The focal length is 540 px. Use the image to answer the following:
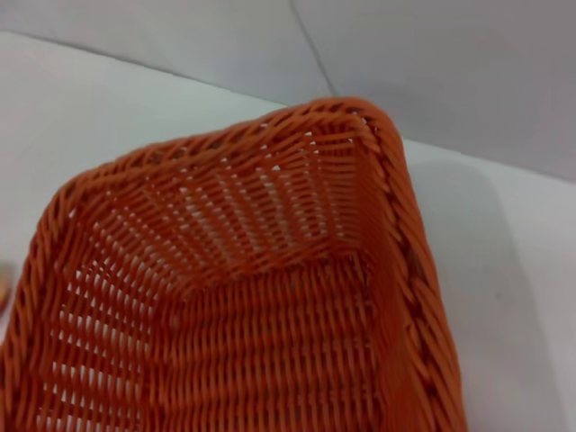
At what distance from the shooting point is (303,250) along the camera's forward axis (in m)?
0.354

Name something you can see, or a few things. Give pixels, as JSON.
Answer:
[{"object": "basket", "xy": [270, 315]}]

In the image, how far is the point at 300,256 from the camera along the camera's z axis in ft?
1.167
